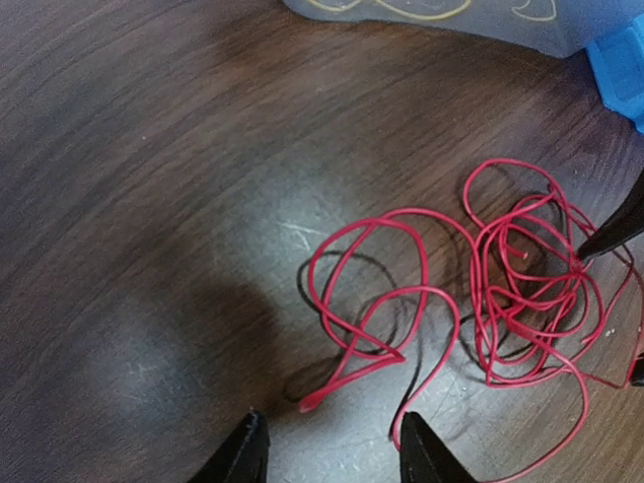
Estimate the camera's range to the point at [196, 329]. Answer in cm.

11.9 cm

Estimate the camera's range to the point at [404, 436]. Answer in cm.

8.5 cm

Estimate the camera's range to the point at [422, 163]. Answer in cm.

14.2 cm

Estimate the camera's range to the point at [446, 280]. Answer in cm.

13.7 cm

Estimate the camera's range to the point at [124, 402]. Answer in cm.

10.9 cm

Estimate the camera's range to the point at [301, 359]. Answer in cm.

12.3 cm

